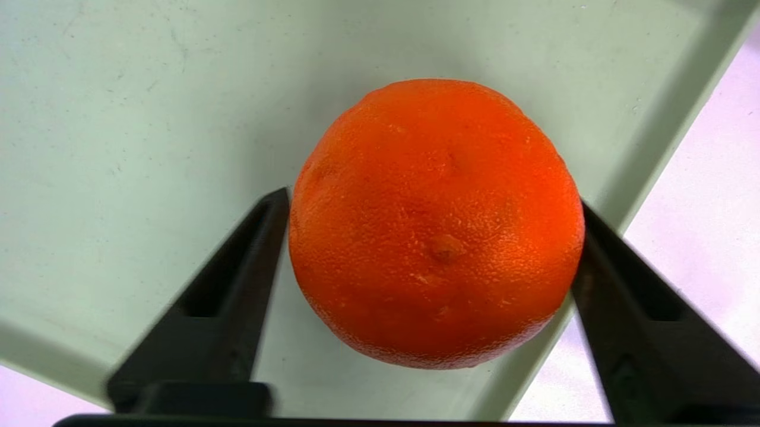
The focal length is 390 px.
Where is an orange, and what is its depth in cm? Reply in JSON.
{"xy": [436, 238], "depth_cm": 6.6}
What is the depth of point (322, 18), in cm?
13.5
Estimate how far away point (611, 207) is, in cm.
14.2
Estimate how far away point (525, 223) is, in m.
0.072
